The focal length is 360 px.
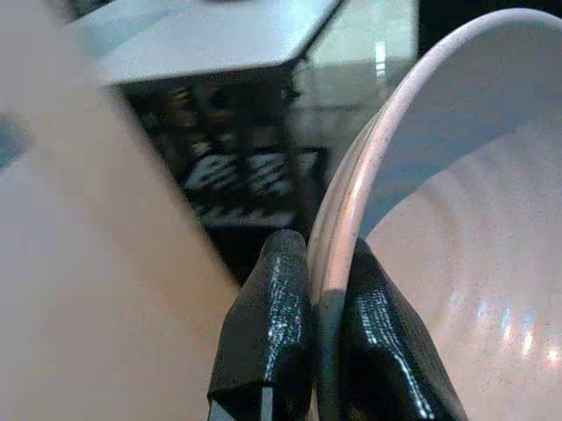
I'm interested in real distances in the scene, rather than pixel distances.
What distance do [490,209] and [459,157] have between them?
0.030 meters

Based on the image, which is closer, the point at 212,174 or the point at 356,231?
the point at 356,231

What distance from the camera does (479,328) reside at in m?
0.151

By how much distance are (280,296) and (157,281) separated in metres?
0.410

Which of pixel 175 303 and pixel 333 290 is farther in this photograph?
pixel 175 303

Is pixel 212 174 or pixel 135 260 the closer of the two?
pixel 135 260

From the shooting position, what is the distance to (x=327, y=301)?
0.216ft

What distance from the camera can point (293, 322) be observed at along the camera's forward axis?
0.060 meters

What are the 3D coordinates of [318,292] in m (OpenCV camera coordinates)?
(0.007, 0.016, 0.069)

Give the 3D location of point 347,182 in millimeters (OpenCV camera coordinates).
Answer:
(12, -6, 70)

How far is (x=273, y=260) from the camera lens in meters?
0.073

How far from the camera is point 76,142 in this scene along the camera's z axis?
1.020ft

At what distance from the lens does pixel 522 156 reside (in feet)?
0.465

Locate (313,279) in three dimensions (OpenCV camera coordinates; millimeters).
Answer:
(6, 14, 75)

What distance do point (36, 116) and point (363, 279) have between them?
0.308 meters

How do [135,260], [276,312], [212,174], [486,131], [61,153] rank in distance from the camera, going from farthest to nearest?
1. [212,174]
2. [135,260]
3. [61,153]
4. [486,131]
5. [276,312]

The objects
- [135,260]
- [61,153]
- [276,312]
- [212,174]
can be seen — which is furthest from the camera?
[212,174]

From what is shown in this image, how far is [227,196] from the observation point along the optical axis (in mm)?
821

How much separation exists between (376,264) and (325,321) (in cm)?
1.6

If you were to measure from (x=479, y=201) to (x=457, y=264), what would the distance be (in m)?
0.028

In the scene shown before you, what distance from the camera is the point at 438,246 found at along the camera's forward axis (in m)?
0.145

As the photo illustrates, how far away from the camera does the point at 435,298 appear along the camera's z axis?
0.148 meters
